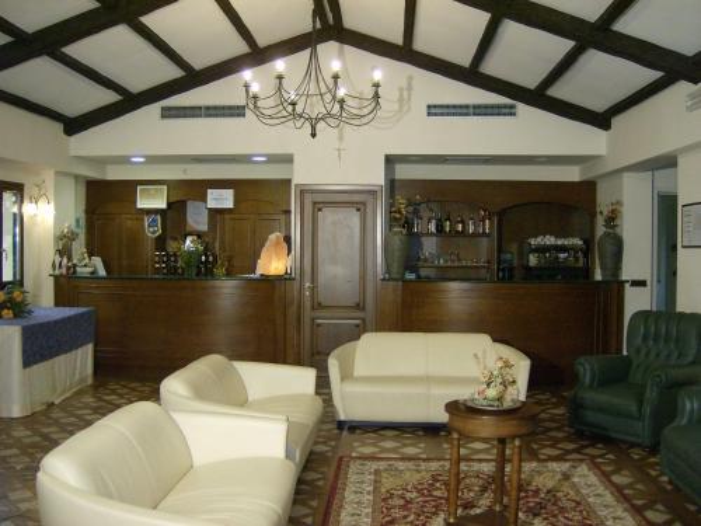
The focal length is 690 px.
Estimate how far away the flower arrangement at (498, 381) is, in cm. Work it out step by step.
Edges: (497, 355), (497, 406)
Actual span ≈ 30.1 cm
Apparent span = 406 − 355 = 51 px
Distance from the camera = focal length × actual span / apparent span = 690 × 30.1 / 51 = 407.2 cm
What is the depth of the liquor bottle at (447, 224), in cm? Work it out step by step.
Edges: (447, 213), (447, 234)
Actual span ≈ 29.0 cm
Apparent span = 234 − 213 = 21 px
Distance from the camera = focal length × actual span / apparent span = 690 × 29.0 / 21 = 952.9 cm
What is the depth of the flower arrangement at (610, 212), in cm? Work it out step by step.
Edges: (611, 201), (611, 228)
Actual span ≈ 32.2 cm
Apparent span = 228 − 201 = 27 px
Distance from the camera = focal length × actual span / apparent span = 690 × 32.2 / 27 = 822.9 cm
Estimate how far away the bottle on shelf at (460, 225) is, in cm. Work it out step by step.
Edges: (459, 214), (459, 233)
Actual span ≈ 26.9 cm
Apparent span = 233 − 214 = 19 px
Distance from the camera = focal length × actual span / apparent span = 690 × 26.9 / 19 = 976.9 cm
